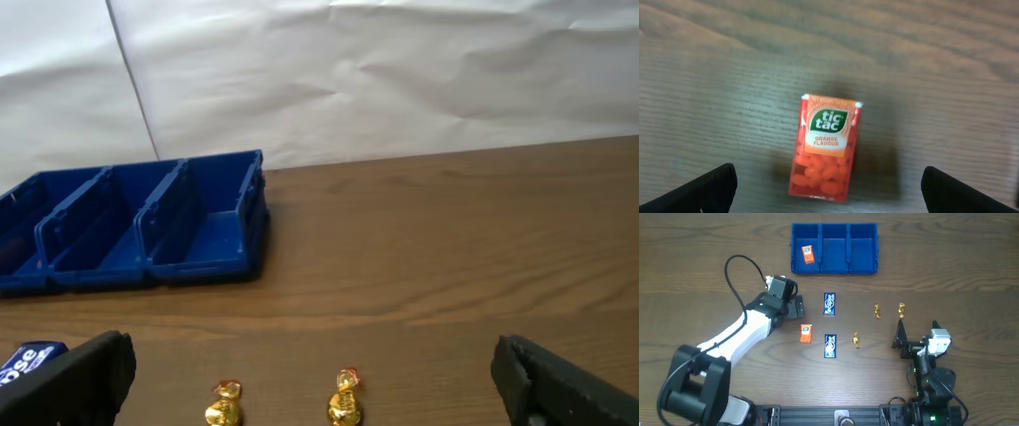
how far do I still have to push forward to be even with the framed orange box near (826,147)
Roughly 21 millimetres
